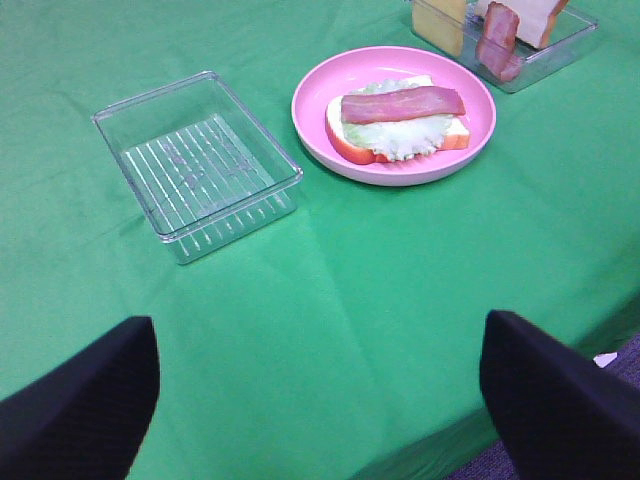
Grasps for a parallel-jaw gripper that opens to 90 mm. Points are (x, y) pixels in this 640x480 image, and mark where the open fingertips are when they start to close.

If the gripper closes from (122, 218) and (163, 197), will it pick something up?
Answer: Yes

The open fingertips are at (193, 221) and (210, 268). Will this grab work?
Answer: Yes

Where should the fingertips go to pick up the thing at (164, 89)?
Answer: [[229, 142], [266, 123]]

